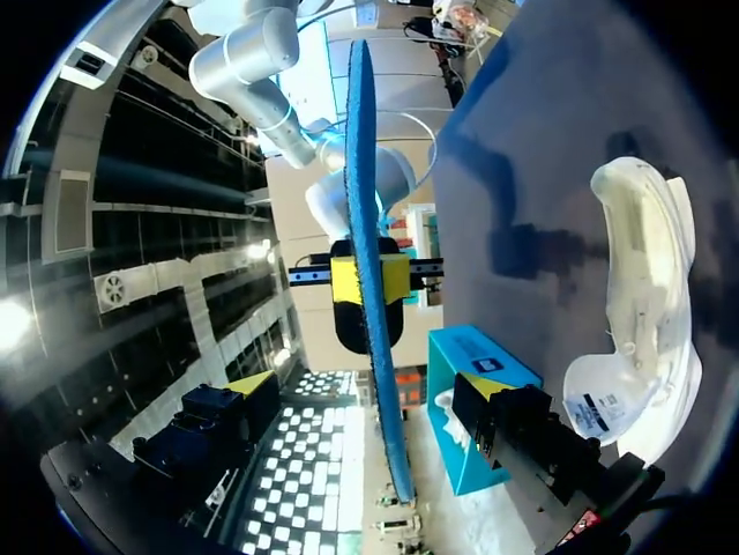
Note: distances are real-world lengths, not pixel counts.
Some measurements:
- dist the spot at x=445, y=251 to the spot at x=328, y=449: 7.72 m
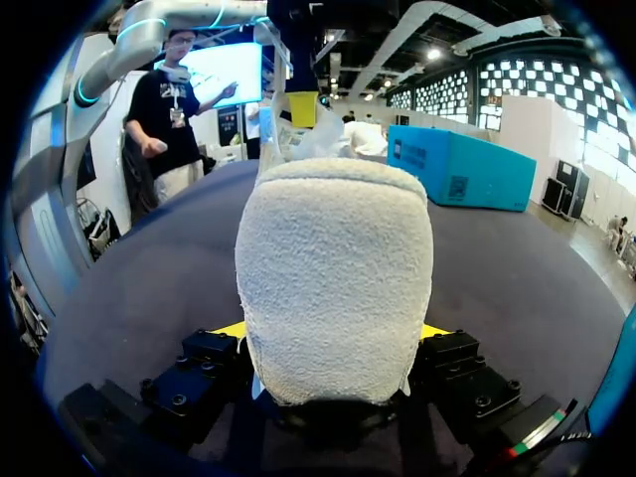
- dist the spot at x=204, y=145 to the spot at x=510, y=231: 4.01 m
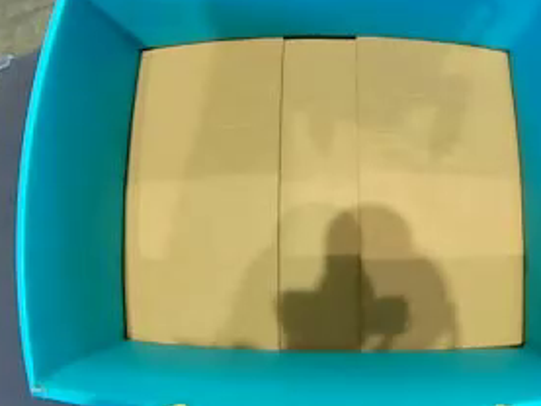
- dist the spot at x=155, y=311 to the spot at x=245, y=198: 0.13 m
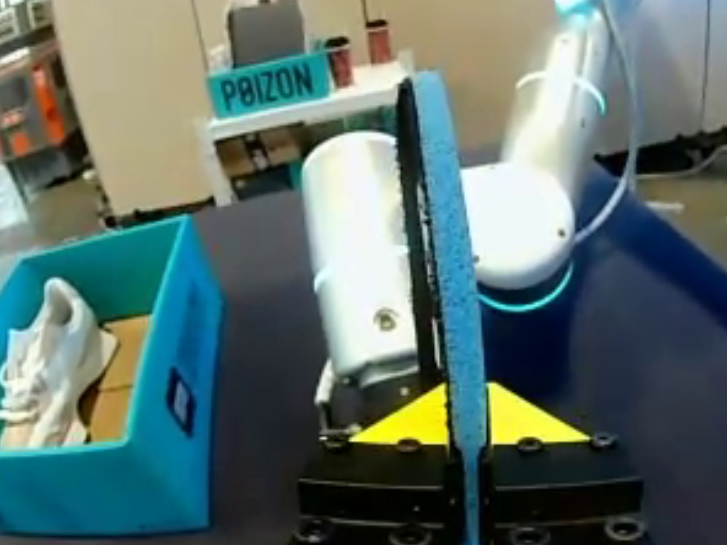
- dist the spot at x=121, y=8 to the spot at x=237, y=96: 1.01 m
